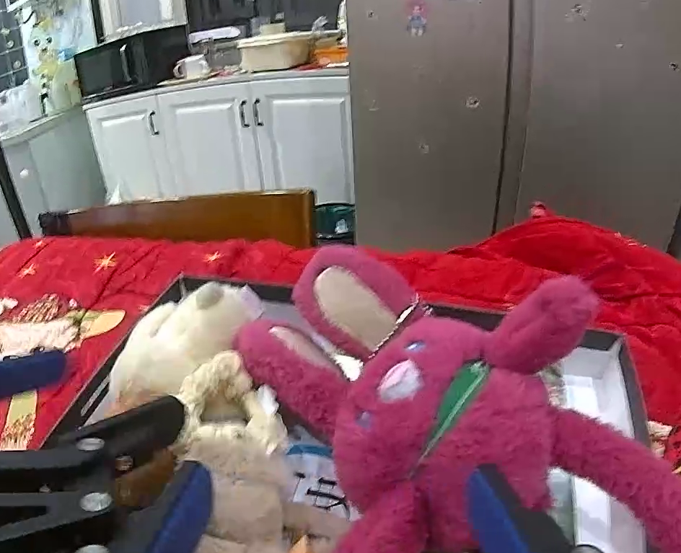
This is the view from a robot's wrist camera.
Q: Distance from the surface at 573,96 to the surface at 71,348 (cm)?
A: 107.7
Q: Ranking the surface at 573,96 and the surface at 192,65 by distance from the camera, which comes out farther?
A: surface at 192,65
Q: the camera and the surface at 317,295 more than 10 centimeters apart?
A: Yes.
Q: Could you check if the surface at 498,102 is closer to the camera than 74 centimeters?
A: No.
